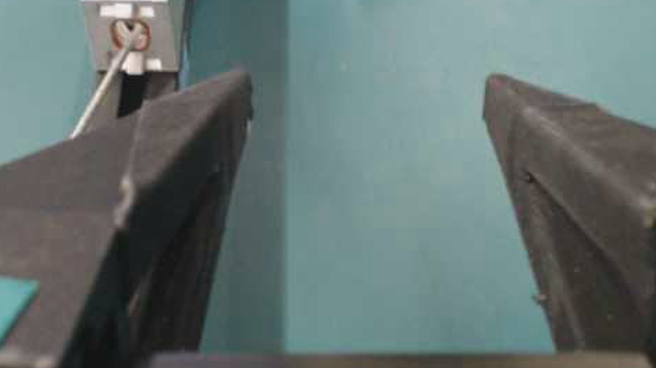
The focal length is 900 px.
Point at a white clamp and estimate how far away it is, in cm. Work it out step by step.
Position in the image: (124, 4)
Opposite edges: (86, 24), (181, 28)
Apparent size = √((181 − 86)² + (28 − 24)²) = 95 px
Actual size ≈ 2.1 cm
Distance from the camera = focal length × actual size / apparent size = 900 × 2.1 / 95 = 19.9 cm
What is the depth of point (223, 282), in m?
0.23
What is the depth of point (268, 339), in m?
0.22
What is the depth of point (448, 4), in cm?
29.1
